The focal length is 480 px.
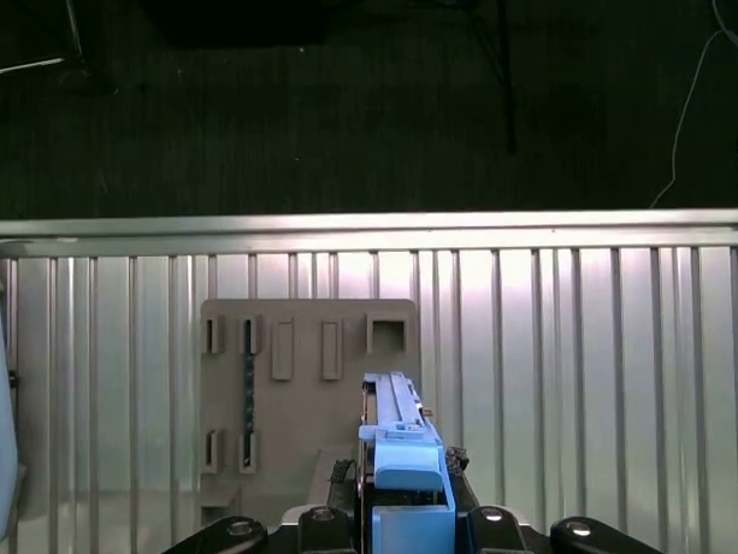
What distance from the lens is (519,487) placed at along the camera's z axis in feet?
1.50

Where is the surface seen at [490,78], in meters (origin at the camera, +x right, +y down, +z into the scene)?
(0.328, -0.535, 1.286)

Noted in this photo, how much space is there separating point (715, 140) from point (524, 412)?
124.4 centimetres

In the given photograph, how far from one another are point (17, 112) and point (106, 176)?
0.31 metres

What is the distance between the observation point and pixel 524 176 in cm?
127.5

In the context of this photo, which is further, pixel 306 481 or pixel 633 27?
pixel 633 27

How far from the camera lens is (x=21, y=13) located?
1.31 metres

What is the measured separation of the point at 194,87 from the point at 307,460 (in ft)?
3.85

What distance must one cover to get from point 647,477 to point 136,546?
0.50 meters

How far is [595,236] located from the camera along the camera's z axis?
0.47m

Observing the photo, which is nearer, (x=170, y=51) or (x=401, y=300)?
(x=401, y=300)

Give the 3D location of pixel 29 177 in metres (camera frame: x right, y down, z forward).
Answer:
(-0.935, -0.273, 1.298)

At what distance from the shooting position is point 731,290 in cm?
46.3

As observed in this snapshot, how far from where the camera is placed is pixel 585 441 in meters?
0.46

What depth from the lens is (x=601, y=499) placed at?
45.8 cm

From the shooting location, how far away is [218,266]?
463 millimetres

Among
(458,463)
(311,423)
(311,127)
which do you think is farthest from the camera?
(311,127)

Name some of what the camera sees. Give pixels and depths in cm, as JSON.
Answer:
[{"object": "grey holder plate", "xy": [308, 395], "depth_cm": 45.0}]
